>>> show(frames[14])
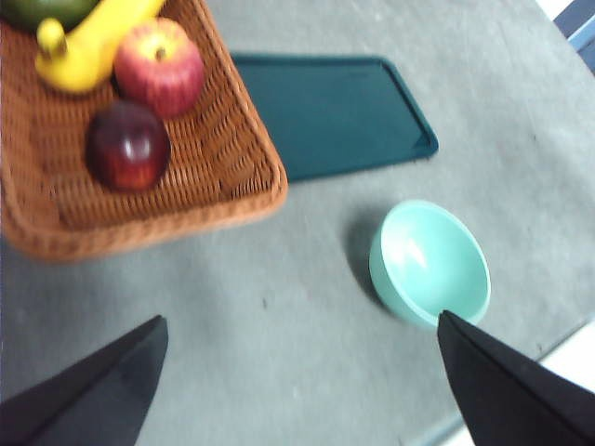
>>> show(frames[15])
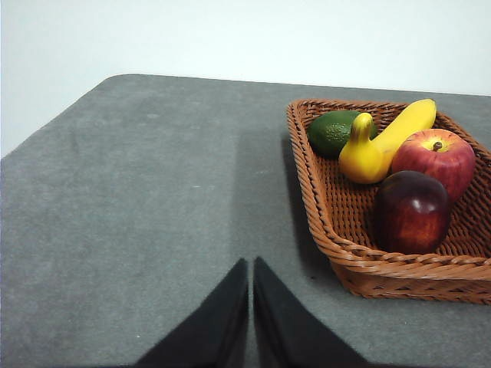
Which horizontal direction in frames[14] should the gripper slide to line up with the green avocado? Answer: left
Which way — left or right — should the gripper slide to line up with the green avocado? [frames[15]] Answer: right
